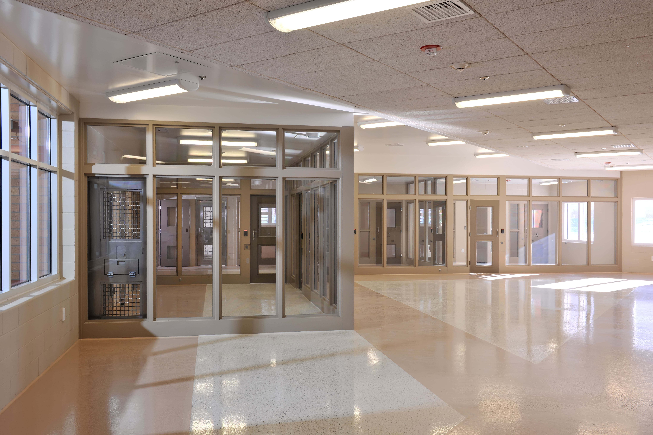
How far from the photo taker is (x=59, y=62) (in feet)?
14.6

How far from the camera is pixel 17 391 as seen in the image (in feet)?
13.4

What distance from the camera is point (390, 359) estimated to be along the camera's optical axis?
514cm

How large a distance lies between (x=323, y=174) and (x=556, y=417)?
155 inches

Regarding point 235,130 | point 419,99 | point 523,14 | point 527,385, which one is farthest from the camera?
point 235,130

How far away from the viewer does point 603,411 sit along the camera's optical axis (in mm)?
3807

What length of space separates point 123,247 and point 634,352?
249 inches

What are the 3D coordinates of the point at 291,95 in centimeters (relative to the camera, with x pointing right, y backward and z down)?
(-40, -550, -139)

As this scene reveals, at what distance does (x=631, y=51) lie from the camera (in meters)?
3.59

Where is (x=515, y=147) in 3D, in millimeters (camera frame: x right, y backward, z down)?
(3459, -8820, -1283)

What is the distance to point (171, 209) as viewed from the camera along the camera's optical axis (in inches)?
272

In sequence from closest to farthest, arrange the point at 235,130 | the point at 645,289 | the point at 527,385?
the point at 527,385, the point at 235,130, the point at 645,289

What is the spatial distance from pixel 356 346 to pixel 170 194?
3195mm

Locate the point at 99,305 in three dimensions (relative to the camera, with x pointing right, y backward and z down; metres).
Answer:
(-2.89, -6.15, 1.13)

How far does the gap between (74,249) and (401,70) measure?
4.31m

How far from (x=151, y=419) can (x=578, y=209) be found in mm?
13674

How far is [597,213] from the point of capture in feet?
46.1

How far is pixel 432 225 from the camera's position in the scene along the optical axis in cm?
1315

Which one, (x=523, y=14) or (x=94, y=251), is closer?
(x=523, y=14)

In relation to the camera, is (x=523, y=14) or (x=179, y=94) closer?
(x=523, y=14)

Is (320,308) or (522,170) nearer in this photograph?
(320,308)

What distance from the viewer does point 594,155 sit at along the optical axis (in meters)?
9.81

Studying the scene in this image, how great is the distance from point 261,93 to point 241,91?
0.74ft
